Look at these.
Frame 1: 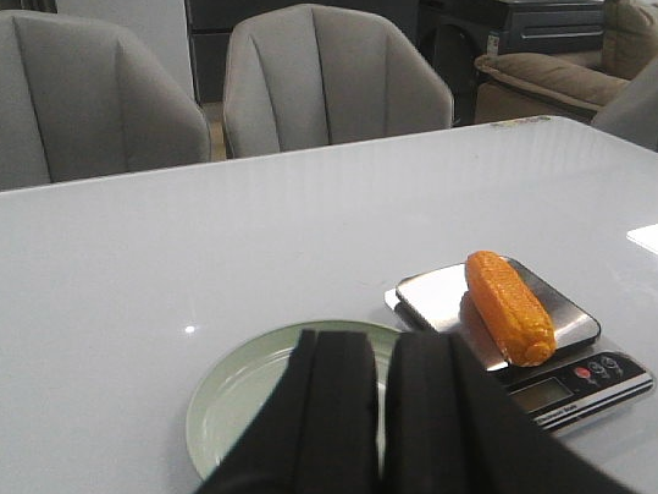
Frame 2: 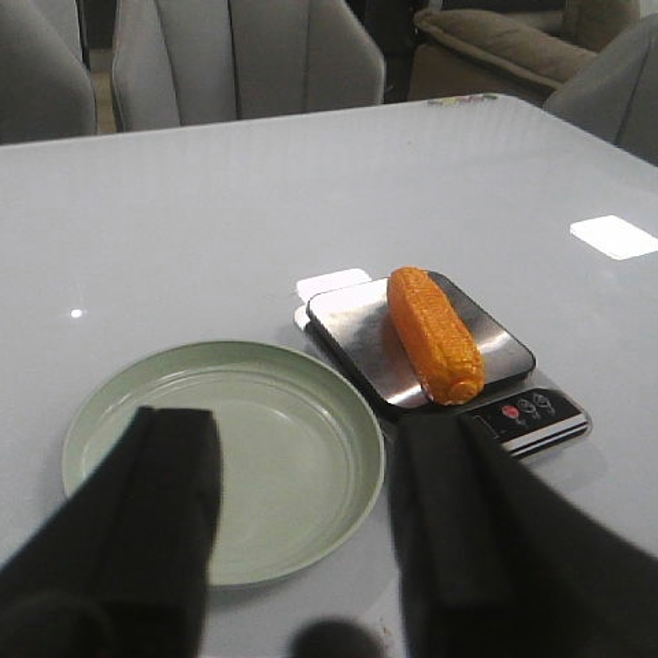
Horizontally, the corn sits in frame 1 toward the right.
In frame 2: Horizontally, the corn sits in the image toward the right.
